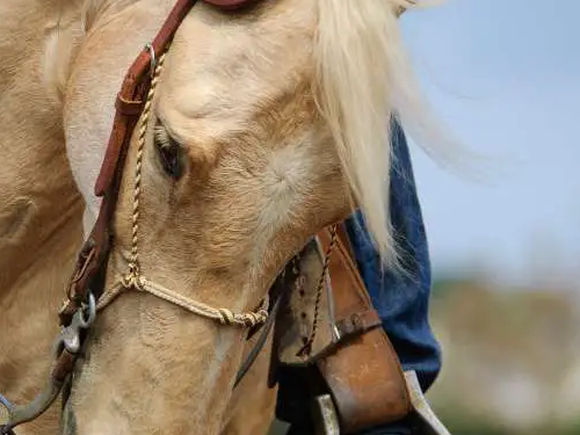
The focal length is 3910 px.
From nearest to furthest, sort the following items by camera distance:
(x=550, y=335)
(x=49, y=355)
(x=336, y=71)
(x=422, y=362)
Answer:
(x=336, y=71), (x=49, y=355), (x=422, y=362), (x=550, y=335)

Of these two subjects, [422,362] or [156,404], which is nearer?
[156,404]

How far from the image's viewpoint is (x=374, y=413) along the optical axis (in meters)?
10.1

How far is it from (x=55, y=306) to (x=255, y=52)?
4.95 ft

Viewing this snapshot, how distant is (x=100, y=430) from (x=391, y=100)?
2.86ft

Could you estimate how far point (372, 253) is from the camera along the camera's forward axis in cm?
1078

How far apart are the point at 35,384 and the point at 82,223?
1.49 ft

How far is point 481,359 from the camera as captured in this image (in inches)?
1444

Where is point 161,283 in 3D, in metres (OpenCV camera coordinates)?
(-0.25, 0.13, 7.55)

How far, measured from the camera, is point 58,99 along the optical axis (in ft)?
27.7

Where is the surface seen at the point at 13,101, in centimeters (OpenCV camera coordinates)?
(-61, -26, 861)

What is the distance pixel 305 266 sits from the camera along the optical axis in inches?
374

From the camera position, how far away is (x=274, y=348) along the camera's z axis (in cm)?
1005

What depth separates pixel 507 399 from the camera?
3323 cm

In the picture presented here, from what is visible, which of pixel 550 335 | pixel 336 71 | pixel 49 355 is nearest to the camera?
pixel 336 71

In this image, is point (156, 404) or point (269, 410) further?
point (269, 410)

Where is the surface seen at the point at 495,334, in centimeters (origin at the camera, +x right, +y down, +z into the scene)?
(200, 114, 3798)

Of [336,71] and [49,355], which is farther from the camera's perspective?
[49,355]

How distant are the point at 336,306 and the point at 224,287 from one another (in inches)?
106

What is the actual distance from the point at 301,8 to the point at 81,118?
2.03 feet

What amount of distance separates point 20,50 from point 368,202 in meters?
1.39

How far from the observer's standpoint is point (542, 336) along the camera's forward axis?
3837 centimetres

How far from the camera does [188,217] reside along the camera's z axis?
7.44 metres
